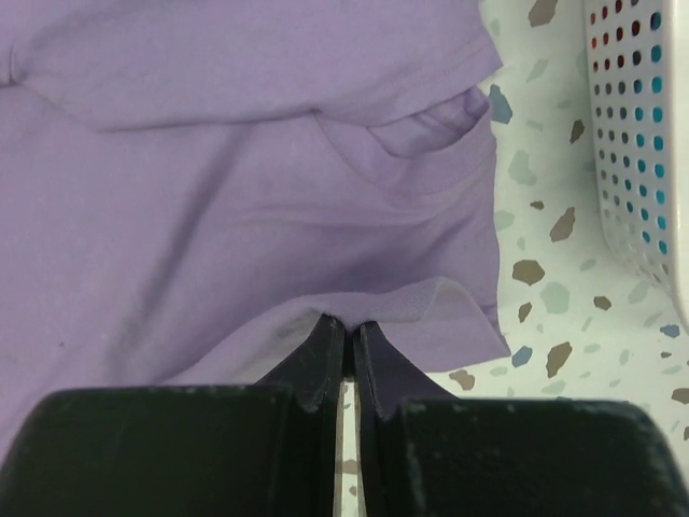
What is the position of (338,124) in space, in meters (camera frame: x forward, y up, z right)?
(0.218, 0.073, -0.008)

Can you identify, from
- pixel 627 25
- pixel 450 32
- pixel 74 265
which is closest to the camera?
pixel 627 25

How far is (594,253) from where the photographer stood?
260 mm

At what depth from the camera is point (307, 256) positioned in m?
0.239

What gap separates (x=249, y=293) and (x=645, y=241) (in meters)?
0.206

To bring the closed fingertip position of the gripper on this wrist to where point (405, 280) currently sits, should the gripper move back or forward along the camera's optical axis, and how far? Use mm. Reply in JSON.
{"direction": "forward", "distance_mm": 95}

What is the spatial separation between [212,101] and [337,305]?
127mm

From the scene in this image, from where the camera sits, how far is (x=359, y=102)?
8.15 inches

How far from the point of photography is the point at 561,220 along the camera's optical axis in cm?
25.2

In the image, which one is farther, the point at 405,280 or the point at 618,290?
the point at 618,290

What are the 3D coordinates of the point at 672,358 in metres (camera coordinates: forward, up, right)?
(0.288, -0.064, 0.220)

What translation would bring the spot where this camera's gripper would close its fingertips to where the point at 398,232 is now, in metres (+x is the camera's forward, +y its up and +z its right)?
(0.085, 0.036, 0.027)

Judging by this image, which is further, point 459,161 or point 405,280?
point 405,280

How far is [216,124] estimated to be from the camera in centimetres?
21.3

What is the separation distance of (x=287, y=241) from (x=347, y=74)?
92mm

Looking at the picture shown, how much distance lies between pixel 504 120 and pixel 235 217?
0.157 metres

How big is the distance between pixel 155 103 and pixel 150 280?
9.3 centimetres

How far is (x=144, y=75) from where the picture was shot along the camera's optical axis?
0.201 meters

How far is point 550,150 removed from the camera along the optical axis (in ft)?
0.786

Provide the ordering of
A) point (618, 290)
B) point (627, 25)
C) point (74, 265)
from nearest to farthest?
point (627, 25) → point (74, 265) → point (618, 290)

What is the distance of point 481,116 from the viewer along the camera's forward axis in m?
0.211

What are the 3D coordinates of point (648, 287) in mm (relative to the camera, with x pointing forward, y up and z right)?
(271, -14, 191)

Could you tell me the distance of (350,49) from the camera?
20.1 cm

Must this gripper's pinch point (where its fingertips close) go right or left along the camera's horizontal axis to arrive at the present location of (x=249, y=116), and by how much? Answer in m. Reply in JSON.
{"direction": "left", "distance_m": 0.050}

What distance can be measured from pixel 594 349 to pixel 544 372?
37 mm

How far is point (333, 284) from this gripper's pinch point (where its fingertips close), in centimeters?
9.6

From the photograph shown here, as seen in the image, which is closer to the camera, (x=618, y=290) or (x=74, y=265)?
(x=74, y=265)
